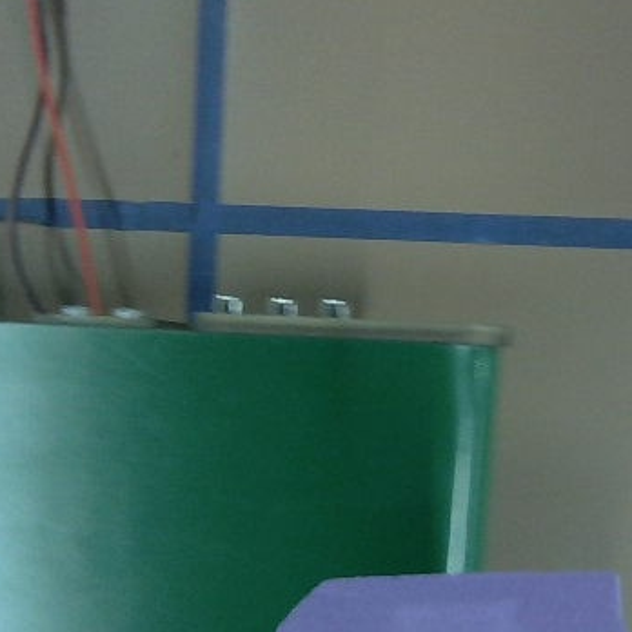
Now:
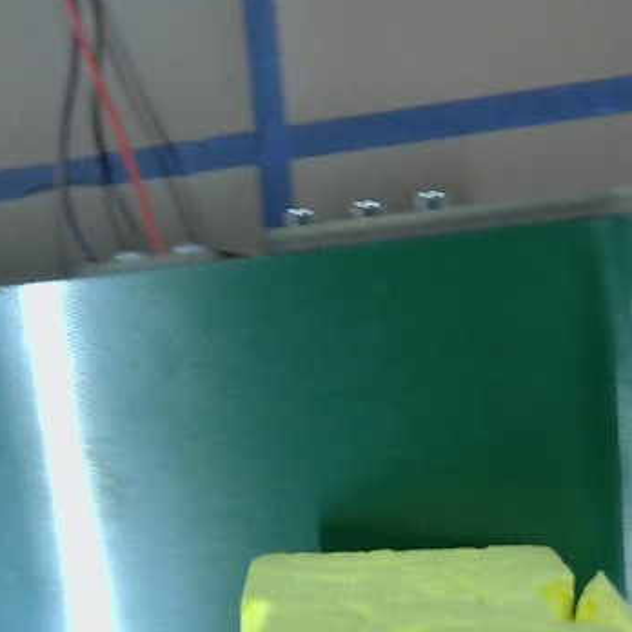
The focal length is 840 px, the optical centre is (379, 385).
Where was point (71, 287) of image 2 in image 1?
[21, 333]
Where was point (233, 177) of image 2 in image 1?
[165, 239]
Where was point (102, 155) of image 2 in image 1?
[50, 199]
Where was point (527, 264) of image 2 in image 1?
[398, 373]
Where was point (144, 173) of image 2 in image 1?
[87, 222]
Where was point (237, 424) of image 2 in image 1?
[148, 465]
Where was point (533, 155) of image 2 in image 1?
[420, 265]
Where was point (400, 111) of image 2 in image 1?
[317, 210]
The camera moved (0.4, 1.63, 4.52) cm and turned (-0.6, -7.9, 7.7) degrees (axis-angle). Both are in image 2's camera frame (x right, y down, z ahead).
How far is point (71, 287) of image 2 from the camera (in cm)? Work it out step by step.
Same point in image 1: (21, 333)
Lens distortion: small
Corrected for the turn = (21, 333) rotated by (0.6, 7.9, -7.7) degrees = (147, 365)
Parallax in y = 365 - 287 = 78 px
Pixels from centre = 365 - 385 = -20 px
Depth = (focal length * move down - pixels from centre * move ahead) / parallax = (840 * 1.63 - (-20) * 4.52) / 78 = (1369.2 - (-90.4)) / 78 = 1459.6 / 78 = 18.7 cm
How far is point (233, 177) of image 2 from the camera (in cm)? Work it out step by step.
Same point in image 1: (165, 239)
Lens distortion: small
Corrected for the turn = (165, 239) rotated by (0.6, 7.9, -7.7) degrees = (267, 256)
Parallax in y = 256 - 177 = 79 px
Pixels from centre = 256 - 385 = -129 px
Depth = (focal length * move down - pixels from centre * move ahead) / parallax = (840 * 1.63 - (-129) * 4.52) / 79 = (1369.2 - (-583.08)) / 79 = 1952.28 / 79 = 24.7 cm
